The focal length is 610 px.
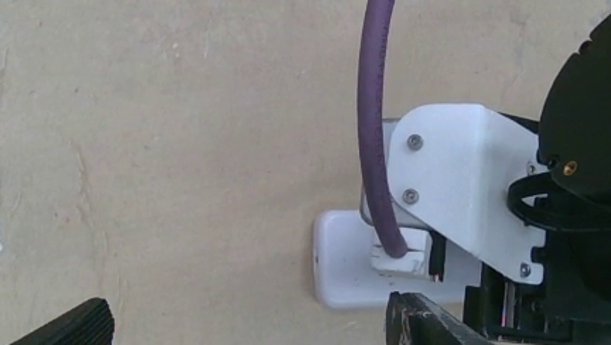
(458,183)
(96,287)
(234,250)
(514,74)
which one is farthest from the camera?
(514,74)

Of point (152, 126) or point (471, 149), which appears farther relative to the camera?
point (152, 126)

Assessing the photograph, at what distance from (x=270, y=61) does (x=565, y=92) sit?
205 millimetres

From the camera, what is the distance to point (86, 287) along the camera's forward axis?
1.000ft

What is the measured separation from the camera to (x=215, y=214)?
1.083 feet

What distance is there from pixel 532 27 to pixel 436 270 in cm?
25.6

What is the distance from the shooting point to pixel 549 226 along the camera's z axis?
0.735 ft

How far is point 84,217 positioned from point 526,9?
309 millimetres

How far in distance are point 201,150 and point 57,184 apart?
7.7 cm

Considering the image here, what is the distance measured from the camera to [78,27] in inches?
12.60

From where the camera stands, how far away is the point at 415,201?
0.712 ft

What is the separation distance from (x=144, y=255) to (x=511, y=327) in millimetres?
183

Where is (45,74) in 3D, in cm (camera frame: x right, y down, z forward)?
(-13.4, -5.1, 31.2)

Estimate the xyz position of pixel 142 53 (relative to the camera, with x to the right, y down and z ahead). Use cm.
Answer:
(-8.8, -6.4, 32.9)

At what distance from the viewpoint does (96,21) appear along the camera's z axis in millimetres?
323

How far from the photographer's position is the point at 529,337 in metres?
0.250

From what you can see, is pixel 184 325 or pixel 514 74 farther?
pixel 514 74

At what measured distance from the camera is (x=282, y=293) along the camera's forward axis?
336mm

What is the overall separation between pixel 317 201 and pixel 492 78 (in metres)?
0.145

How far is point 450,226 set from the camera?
213mm

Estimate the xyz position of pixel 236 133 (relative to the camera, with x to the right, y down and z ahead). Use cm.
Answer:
(-3.8, -2.1, 34.0)

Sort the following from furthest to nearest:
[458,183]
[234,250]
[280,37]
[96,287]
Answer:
[280,37], [234,250], [96,287], [458,183]
